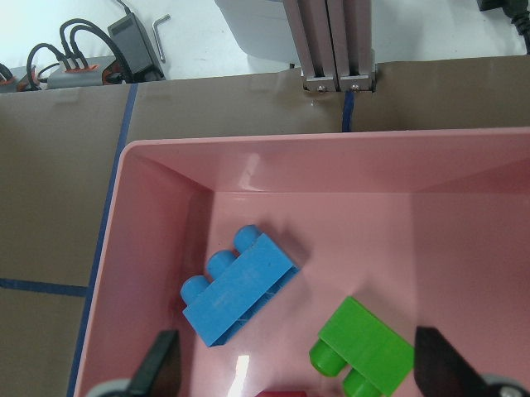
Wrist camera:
Input: Find the aluminium post. Give the pixel, then the depth in m.
Output: (336, 40), 0.307m
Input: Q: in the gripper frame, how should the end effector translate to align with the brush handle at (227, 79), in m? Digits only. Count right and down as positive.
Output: Can't see any brush handle.
Input: how far to the green block from the fingertips
Measure in m. Digits only.
Output: 0.136
